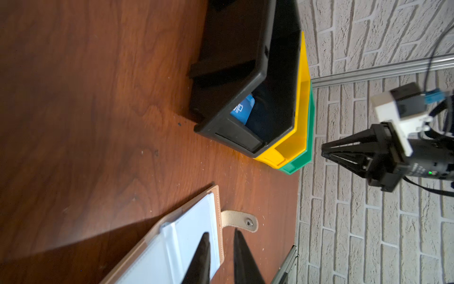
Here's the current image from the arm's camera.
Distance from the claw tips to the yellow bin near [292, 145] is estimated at two hundred sixty-three millimetres.
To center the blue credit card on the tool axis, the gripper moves twenty-six millimetres to the right and thirty millimetres up.
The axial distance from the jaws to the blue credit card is one hundred fifty millimetres.
